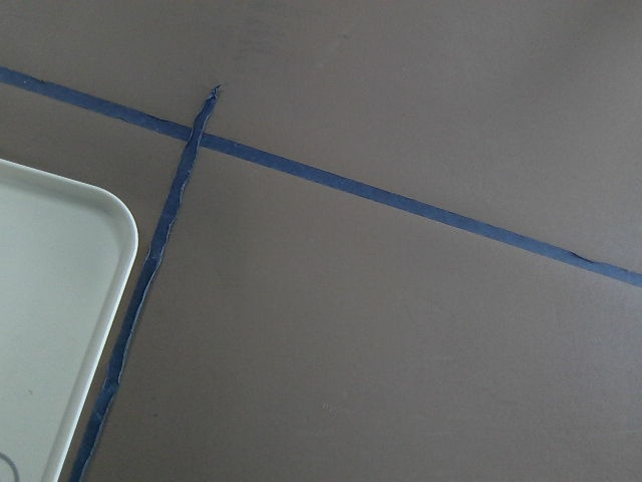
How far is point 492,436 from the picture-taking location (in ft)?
1.039

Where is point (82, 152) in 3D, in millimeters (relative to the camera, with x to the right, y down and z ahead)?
(-150, -57, 292)

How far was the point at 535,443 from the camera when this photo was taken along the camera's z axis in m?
0.322

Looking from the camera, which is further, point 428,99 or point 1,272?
point 428,99

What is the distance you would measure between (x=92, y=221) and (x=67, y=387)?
9.8 centimetres

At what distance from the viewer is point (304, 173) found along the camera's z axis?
1.050 feet

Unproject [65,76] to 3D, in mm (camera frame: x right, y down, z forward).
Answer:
(-164, -107, 298)

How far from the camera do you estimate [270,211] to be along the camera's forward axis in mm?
311

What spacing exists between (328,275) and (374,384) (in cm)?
7.7

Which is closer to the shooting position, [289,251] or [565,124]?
[289,251]

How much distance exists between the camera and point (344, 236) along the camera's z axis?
31.9 centimetres

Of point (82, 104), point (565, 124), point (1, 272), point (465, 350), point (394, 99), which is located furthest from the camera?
point (565, 124)

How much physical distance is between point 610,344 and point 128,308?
0.341m

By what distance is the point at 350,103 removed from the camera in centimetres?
33.6

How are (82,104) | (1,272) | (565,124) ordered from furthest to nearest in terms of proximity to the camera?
1. (565,124)
2. (82,104)
3. (1,272)

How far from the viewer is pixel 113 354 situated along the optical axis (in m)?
0.276

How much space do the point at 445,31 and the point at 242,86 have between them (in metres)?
0.167

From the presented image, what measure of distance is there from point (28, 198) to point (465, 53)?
1.062ft

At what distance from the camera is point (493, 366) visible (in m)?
0.325

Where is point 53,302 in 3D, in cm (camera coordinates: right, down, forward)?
(-15.7, 3.5, 27.3)

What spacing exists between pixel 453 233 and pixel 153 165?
0.691 ft

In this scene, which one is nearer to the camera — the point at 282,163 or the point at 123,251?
the point at 123,251

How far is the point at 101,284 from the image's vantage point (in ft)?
0.918
